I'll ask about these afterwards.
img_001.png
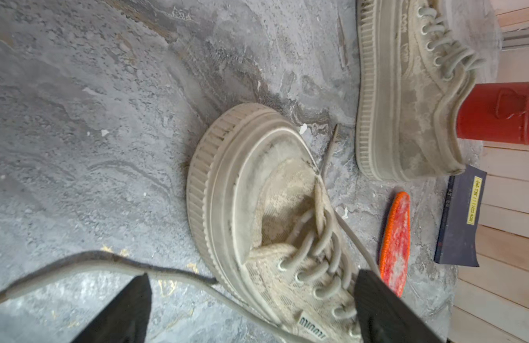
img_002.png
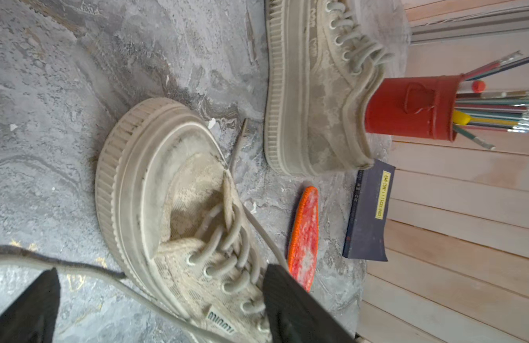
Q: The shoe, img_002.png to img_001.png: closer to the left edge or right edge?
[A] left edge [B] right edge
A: B
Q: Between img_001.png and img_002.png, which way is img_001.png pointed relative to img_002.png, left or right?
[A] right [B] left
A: B
